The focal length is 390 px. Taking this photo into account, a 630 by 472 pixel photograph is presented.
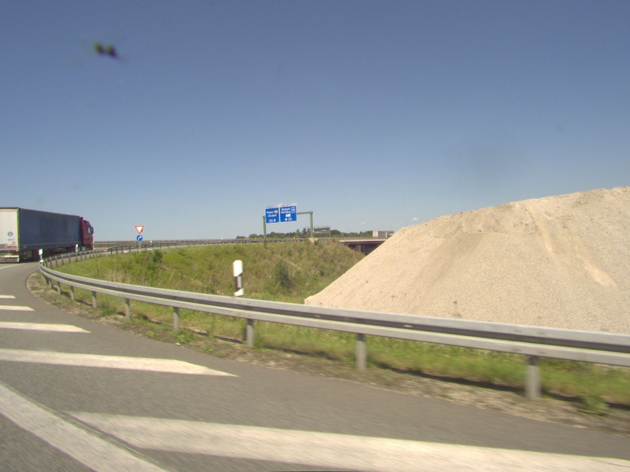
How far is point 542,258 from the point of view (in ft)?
84.3

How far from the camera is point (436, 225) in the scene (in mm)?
34916

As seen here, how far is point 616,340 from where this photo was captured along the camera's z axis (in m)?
19.7

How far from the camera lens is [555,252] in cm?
2593

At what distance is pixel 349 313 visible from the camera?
30.5 metres

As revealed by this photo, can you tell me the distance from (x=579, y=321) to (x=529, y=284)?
3.53m

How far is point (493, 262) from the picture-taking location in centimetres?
2644

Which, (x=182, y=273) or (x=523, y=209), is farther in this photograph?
(x=182, y=273)

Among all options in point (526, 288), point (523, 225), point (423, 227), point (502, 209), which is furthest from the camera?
point (423, 227)

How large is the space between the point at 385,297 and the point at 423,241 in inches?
273

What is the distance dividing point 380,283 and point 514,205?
12.5 meters

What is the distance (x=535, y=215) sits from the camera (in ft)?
96.7

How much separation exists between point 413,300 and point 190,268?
3001 cm

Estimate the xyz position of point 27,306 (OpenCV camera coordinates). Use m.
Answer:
(-7.52, 1.77, 10.09)

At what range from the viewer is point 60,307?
10078 mm

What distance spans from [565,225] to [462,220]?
739 centimetres

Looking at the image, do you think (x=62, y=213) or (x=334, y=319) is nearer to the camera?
(x=334, y=319)

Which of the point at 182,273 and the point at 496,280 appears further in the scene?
the point at 182,273

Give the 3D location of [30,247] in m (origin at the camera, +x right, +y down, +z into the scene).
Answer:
(-22.20, 0.87, 30.18)

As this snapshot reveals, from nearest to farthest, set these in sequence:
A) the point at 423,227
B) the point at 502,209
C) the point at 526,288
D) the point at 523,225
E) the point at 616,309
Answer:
the point at 616,309
the point at 526,288
the point at 523,225
the point at 502,209
the point at 423,227

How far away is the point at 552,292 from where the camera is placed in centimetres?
2316

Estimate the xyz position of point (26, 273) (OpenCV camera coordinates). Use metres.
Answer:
(-15.13, 1.91, 20.22)

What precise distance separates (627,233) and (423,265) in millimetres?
13412
